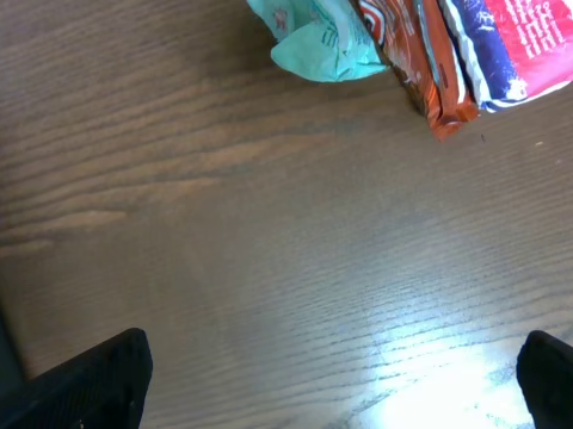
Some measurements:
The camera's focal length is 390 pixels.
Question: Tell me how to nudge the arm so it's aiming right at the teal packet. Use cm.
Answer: 0 cm to the left and 6 cm up

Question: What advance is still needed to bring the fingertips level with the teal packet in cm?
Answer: approximately 17 cm

